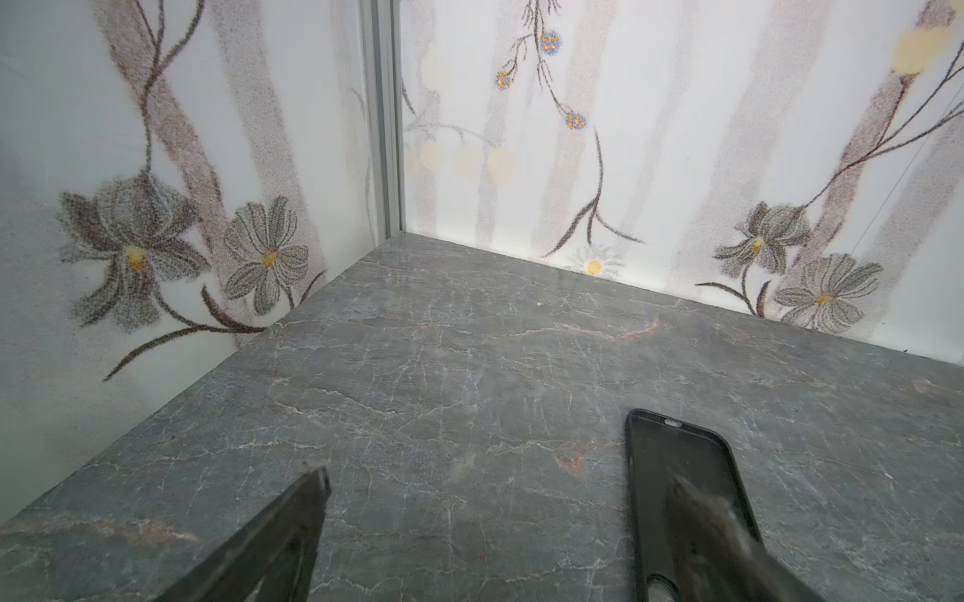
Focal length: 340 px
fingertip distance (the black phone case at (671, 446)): 21.2 centimeters
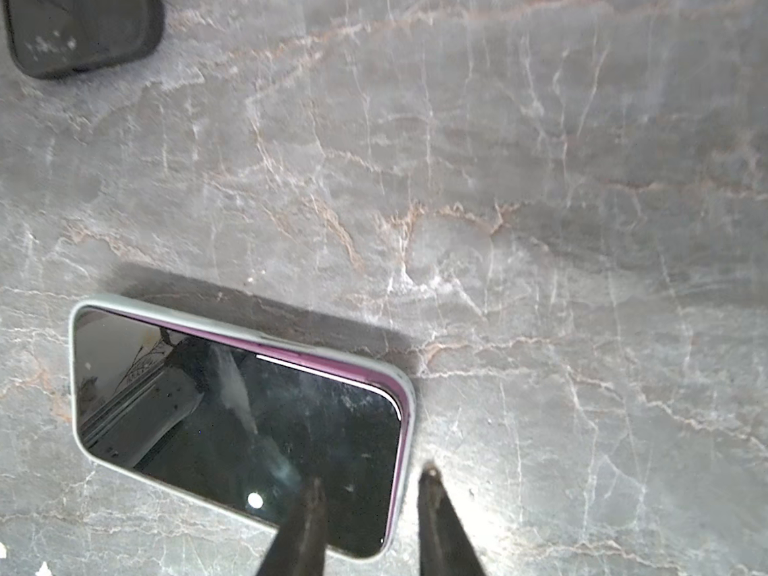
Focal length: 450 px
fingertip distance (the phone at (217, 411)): 10.7 centimeters
